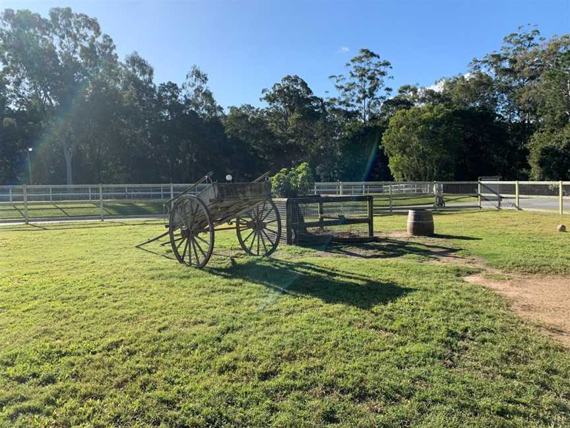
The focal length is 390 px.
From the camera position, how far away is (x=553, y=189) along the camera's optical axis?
58.2ft

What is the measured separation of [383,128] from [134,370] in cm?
5081

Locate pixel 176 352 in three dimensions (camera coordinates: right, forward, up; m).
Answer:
(-0.95, 3.43, -1.21)

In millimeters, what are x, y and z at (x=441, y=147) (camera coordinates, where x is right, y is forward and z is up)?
(15265, 38219, 6487)

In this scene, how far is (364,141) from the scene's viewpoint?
5081 cm

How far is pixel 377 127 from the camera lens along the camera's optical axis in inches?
1997

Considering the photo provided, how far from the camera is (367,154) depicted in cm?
5056

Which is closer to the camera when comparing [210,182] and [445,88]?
[210,182]

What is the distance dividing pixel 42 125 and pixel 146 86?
35.8 feet

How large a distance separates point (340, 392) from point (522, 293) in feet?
11.6

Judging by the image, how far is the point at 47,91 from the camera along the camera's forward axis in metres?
35.5

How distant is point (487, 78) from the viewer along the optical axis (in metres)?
51.8

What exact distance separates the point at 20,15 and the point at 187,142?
18273 millimetres

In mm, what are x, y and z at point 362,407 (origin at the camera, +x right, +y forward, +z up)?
(516, 2600, -1284)

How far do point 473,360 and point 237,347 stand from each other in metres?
1.99

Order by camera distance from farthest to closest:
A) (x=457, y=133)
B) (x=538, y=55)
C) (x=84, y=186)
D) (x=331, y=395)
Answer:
(x=538, y=55) > (x=457, y=133) > (x=84, y=186) > (x=331, y=395)

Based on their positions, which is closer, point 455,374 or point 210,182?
point 455,374

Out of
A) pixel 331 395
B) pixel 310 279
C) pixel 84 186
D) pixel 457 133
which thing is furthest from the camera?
pixel 457 133

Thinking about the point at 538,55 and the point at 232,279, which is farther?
the point at 538,55

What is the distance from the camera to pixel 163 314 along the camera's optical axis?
14.5 ft

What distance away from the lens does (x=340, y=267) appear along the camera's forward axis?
6.61 meters

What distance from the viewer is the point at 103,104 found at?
1417 inches

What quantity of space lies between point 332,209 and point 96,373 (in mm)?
7250
